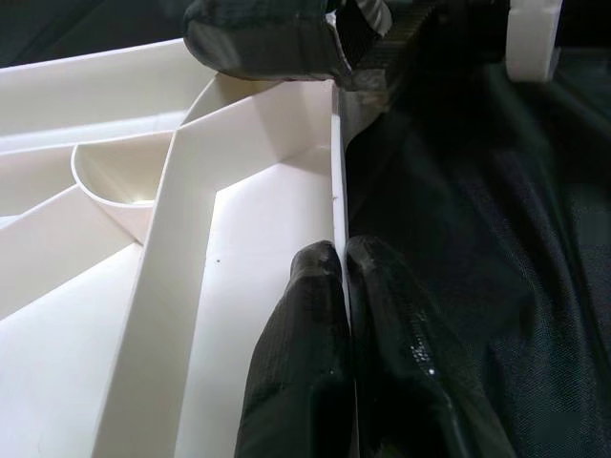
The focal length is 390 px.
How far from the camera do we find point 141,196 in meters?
0.165

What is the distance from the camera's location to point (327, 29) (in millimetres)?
95

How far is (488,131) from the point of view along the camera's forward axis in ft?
0.486

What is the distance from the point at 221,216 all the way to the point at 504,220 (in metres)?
0.106

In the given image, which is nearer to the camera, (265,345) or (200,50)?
(265,345)

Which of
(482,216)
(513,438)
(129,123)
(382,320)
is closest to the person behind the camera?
(382,320)

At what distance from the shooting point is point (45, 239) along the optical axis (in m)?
0.146

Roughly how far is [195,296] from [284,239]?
38 mm

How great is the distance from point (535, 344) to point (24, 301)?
0.612 feet

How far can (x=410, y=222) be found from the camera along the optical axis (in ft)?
0.445

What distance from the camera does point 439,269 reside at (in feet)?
0.410

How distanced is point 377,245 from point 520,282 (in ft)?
0.194

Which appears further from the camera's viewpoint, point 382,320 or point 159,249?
point 159,249

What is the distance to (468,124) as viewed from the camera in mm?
152

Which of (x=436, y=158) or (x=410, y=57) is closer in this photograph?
(x=410, y=57)

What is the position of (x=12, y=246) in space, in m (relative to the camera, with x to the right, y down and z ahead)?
(-0.110, 0.007, 0.143)

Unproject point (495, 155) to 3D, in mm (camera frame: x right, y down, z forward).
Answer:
(69, -27, 142)

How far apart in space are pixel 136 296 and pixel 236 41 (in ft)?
0.248

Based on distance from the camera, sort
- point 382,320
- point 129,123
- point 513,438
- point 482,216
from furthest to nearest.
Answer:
point 129,123 → point 482,216 → point 513,438 → point 382,320

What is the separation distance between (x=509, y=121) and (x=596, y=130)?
0.096ft

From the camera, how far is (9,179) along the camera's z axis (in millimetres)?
164

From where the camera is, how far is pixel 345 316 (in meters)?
0.069

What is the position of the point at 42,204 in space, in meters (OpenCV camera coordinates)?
(-0.098, -0.008, 0.142)
